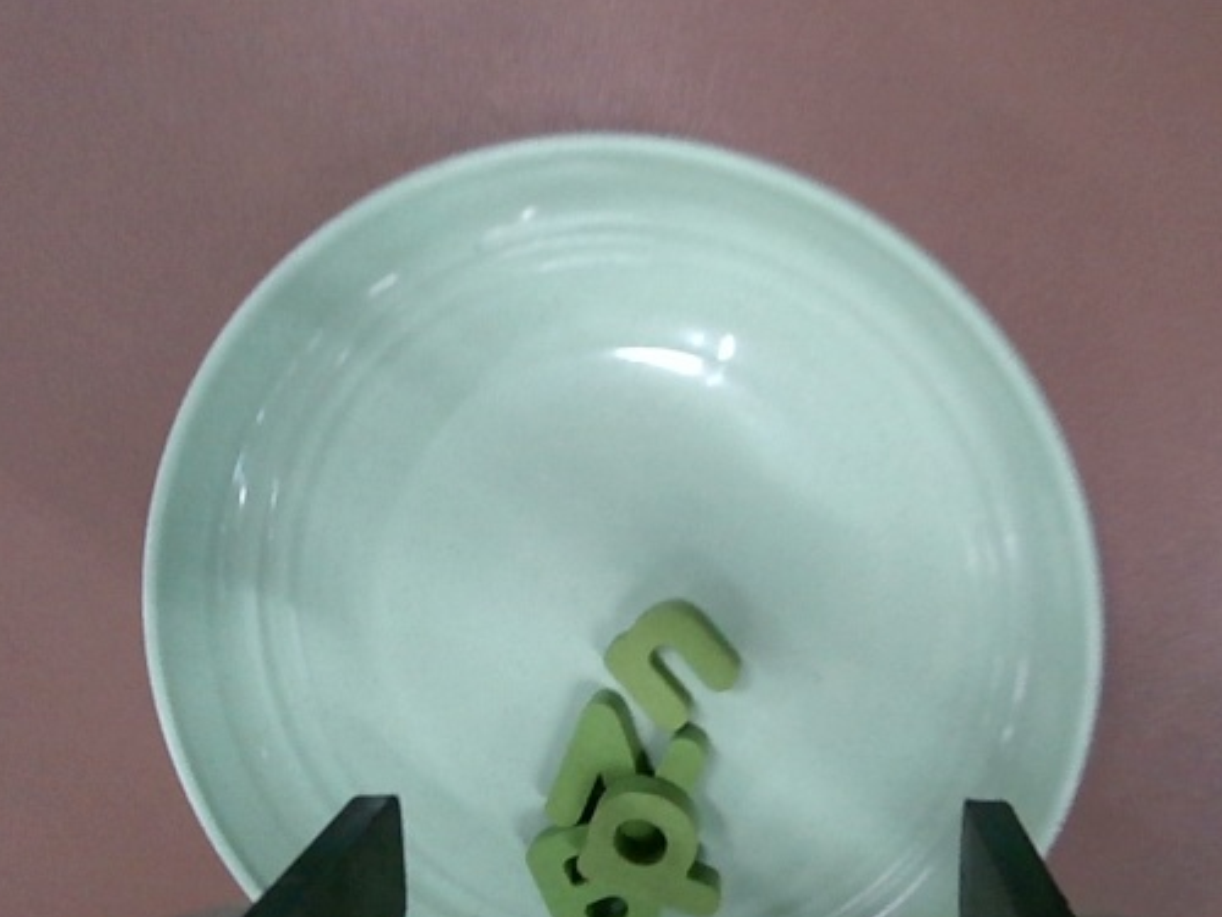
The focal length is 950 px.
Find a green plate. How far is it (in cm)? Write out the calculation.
Location: (243, 387)
Opposite edges: (142, 602), (1101, 602)
Size in the image = 1101 - 142 = 959 px
Real size ≈ 19.7 cm
Distance = focal length * real size / size in the image = 950 * 19.7 / 959 = 19.5 cm
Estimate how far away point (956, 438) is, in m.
0.196
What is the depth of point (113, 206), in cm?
21.9
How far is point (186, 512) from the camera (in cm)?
20.1
